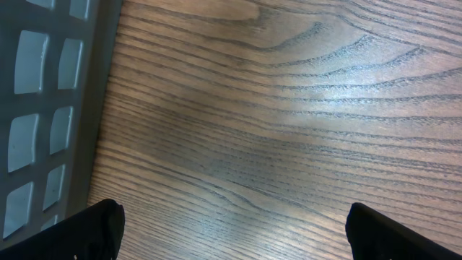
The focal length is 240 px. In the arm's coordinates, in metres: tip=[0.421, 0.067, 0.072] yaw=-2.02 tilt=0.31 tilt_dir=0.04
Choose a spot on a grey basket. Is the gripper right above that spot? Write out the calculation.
Grey basket: at (58, 32)
Where the gripper would land: (247, 158)
Error right in the image: about -0.084 m
Error up in the image: about 0.075 m
Image right, in the arm's axes = (cos(yaw), sin(yaw)) = (cos(-2.02), sin(-2.02)) = (-0.434, -0.901)
Image up, in the arm's axes = (-sin(yaw), cos(yaw)) = (0.901, -0.434)
Move = error right * image right + error up * image up = -0.084 * (-0.434, -0.901) + 0.075 * (0.901, -0.434) = (0.104, 0.043) m
New position = tip + move = (0.421, 0.067) + (0.104, 0.043) = (0.525, 0.110) m
Length of the move = sqrt(0.104^2 + 0.043^2) = 0.113 m
Lined up (within 0.02 m)? 0.113 >= 0.02, so no
